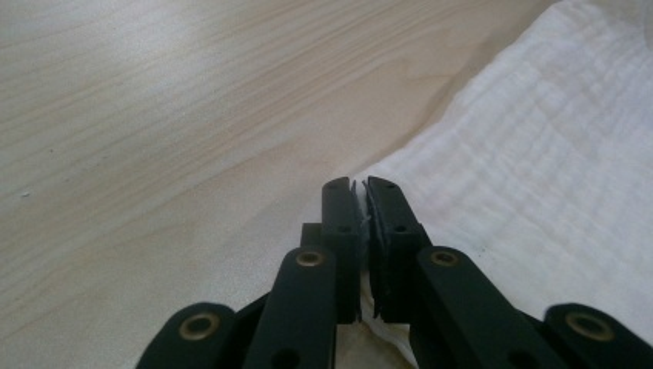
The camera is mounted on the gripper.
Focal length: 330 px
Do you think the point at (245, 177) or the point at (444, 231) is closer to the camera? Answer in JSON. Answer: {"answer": "point at (444, 231)"}
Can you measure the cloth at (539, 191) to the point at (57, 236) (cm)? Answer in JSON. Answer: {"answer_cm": 16}
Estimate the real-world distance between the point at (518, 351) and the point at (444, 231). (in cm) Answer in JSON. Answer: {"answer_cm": 5}
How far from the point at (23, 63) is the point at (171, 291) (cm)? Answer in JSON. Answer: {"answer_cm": 11}
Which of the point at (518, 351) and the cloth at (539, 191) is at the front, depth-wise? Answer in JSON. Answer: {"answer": "point at (518, 351)"}
